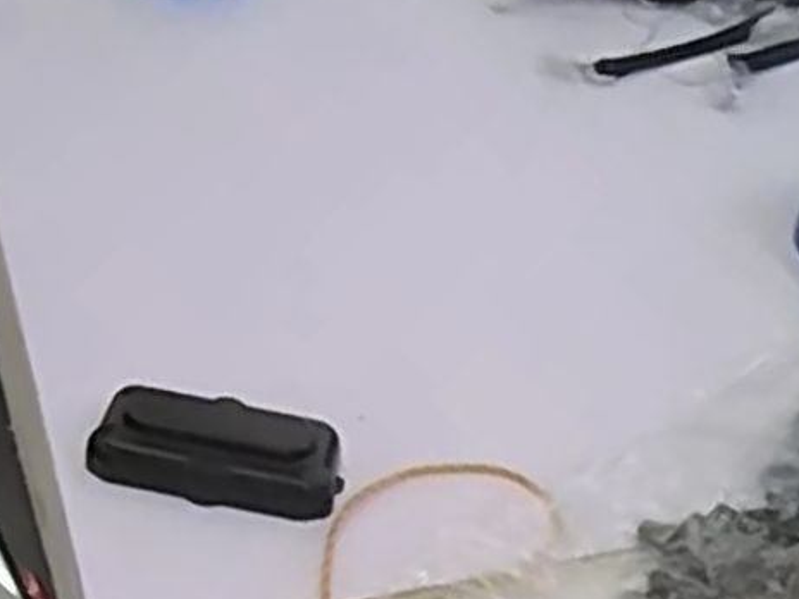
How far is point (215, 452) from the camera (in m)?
0.54
